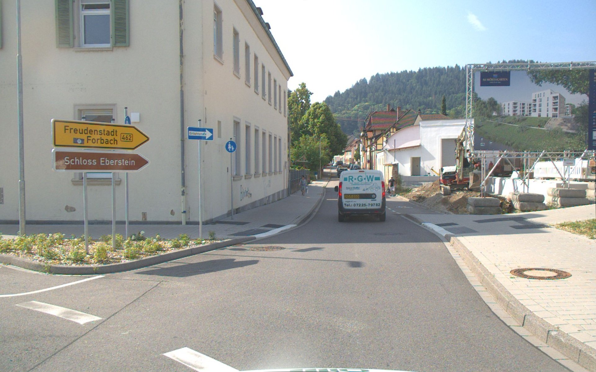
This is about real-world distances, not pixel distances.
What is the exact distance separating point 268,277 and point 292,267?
104 cm

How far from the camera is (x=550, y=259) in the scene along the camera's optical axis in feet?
26.3

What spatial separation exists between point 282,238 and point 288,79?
27853mm

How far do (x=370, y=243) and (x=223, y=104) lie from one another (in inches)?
352

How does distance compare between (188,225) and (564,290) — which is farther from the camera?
(188,225)

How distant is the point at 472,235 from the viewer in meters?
11.7

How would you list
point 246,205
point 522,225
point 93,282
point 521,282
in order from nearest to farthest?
point 521,282 < point 93,282 < point 522,225 < point 246,205

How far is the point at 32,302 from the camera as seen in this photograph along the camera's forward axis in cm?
625

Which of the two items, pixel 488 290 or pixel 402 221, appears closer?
pixel 488 290

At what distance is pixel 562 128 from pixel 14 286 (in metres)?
19.4

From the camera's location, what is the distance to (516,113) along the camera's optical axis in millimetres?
19960

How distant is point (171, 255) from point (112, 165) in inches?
81.4

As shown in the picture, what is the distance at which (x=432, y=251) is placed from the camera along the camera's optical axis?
33.0 ft

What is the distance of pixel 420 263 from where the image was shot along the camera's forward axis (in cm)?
871

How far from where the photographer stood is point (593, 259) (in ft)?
25.6

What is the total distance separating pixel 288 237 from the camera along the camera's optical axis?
1312cm

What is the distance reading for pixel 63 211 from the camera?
642 inches

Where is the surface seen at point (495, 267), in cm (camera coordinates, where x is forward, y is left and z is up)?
(753, -290, -122)

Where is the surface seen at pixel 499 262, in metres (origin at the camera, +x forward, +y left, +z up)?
(7.95, -3.12, -1.20)

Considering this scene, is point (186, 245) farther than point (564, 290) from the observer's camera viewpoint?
Yes

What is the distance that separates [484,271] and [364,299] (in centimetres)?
228

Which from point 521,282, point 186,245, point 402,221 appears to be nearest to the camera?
point 521,282

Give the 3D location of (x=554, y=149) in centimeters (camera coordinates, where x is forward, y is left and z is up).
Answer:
(1977, -994, 125)
